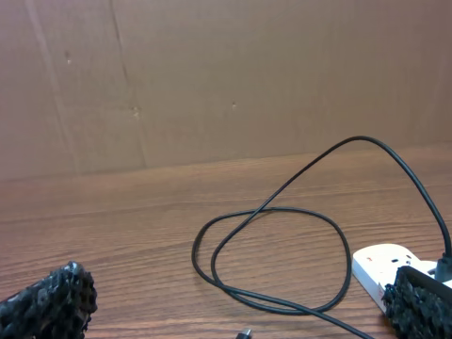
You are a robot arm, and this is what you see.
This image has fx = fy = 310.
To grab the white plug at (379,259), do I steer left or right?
For alignment with the white plug at (379,259), the direction of travel is right.
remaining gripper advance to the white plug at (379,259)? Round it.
Measured along the approach axis, the fingertips are short of the white plug at (379,259) by 0.18 m.
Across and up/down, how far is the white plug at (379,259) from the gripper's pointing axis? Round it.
To line the gripper up with the white plug at (379,259) in its own frame, it should move 0.14 m to the right and 0.15 m down.
